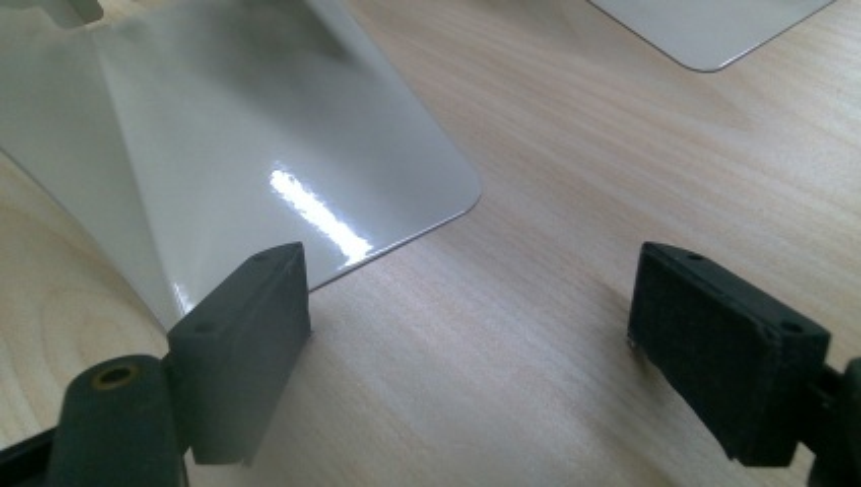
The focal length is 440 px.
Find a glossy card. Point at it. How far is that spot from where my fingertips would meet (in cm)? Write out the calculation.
Where the fingertips would meet: at (464, 268), depth ≈ 11.2 cm
Glossy card: at (252, 153), depth ≈ 13.1 cm
Ahead = object depth - fingertip depth = 13.1 - 11.2 = 1.9 cm
Right of the fingertips ≈ -6.1 cm
Down from the fingertips ≈ -3.3 cm
Distance = sqrt(ahead^2 + right^2 + down^2) = sqrt(1.9^2 + (-6.1)^2 + (-3.3)^2) = 7.2 cm
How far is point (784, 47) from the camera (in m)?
0.15
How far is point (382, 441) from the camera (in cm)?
9.2
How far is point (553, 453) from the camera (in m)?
0.09
